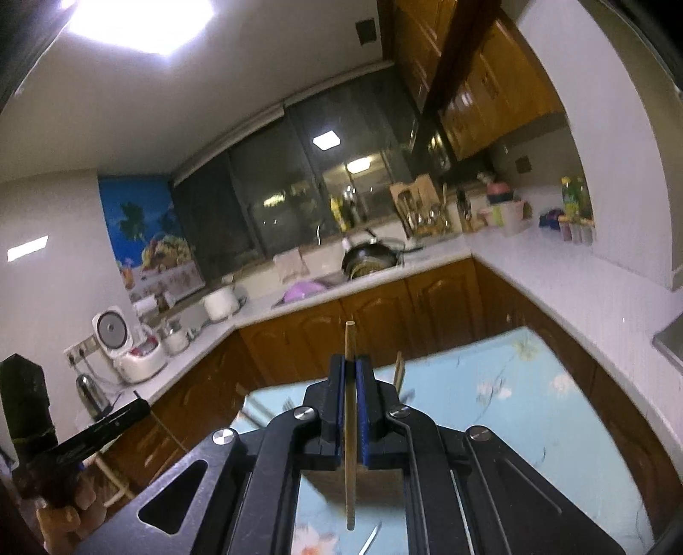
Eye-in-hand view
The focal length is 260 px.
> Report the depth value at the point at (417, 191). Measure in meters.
1.51
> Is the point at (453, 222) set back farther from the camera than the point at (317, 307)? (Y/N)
Y.
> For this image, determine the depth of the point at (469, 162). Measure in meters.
1.67
